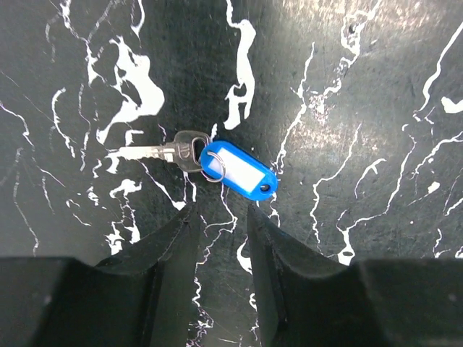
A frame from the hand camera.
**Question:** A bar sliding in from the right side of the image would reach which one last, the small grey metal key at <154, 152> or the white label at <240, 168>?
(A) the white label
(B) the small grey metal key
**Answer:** (B) the small grey metal key

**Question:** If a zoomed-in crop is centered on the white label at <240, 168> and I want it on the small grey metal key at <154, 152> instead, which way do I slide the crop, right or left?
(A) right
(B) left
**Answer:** (B) left

